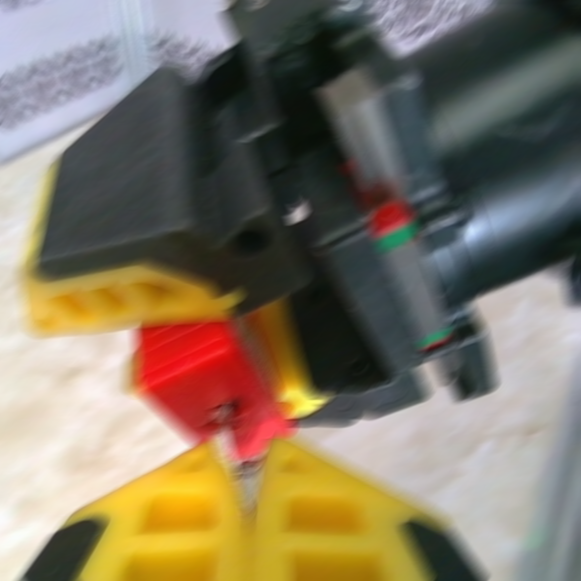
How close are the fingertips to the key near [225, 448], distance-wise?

0.9 cm

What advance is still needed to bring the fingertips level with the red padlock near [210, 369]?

0.5 cm

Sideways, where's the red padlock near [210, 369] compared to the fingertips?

left: 0.8 cm

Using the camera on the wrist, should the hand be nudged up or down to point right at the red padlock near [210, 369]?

up

